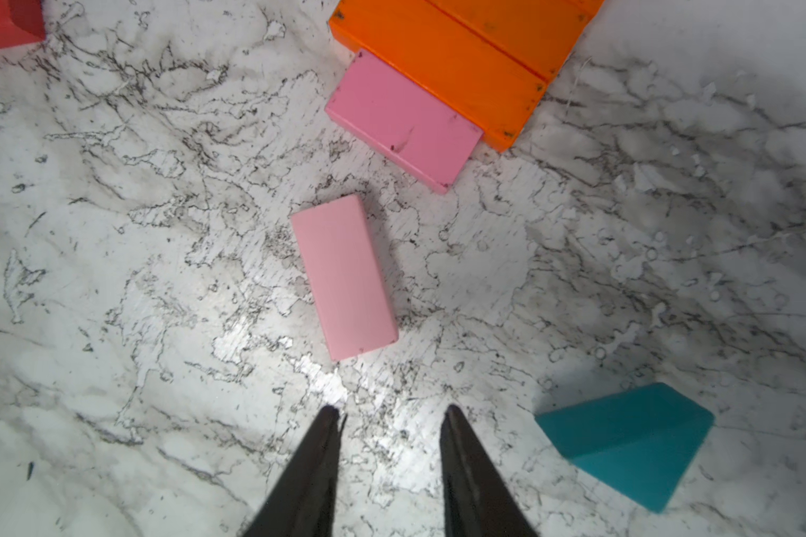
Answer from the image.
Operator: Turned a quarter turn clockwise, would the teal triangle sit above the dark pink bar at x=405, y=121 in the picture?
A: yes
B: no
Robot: B
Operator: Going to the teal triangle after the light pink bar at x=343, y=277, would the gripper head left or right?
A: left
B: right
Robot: B
